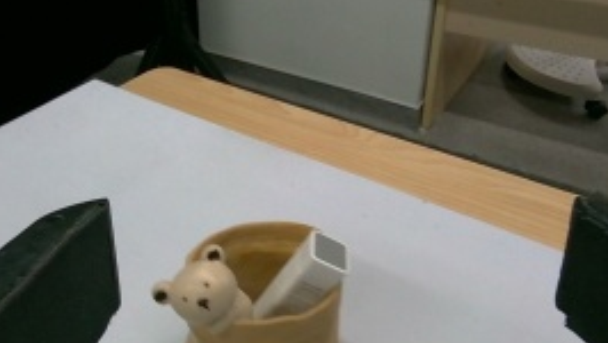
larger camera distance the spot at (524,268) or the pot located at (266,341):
spot at (524,268)
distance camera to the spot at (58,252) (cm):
7.1
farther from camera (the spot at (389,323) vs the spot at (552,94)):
spot at (552,94)
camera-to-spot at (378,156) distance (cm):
46.8
